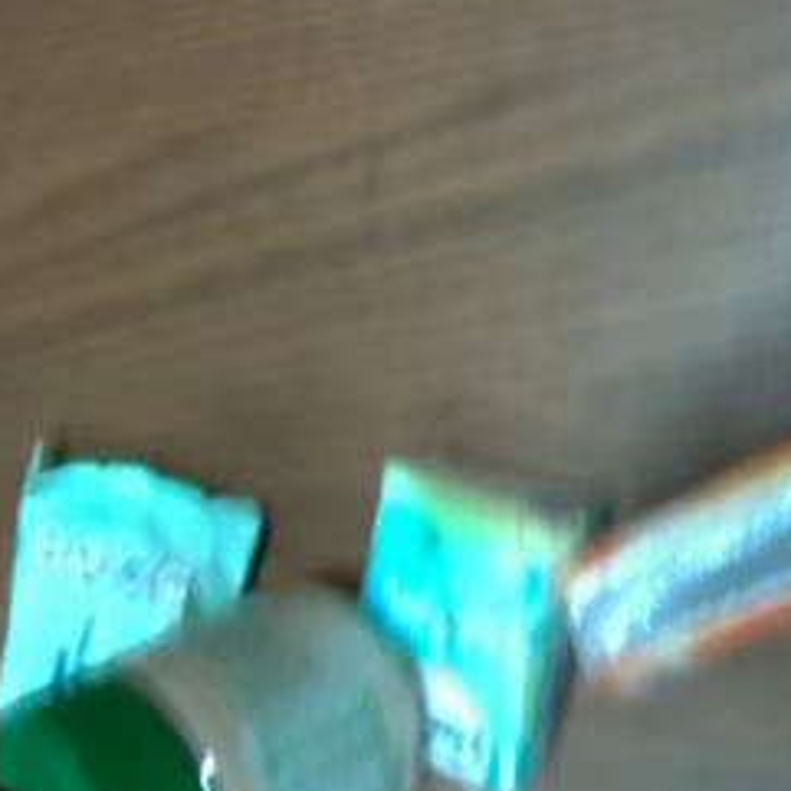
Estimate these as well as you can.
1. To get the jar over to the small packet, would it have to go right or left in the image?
Right.
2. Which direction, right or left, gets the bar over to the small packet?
Left.
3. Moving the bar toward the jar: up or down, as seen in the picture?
Down.
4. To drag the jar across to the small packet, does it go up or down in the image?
Up.
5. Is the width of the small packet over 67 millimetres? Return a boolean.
False
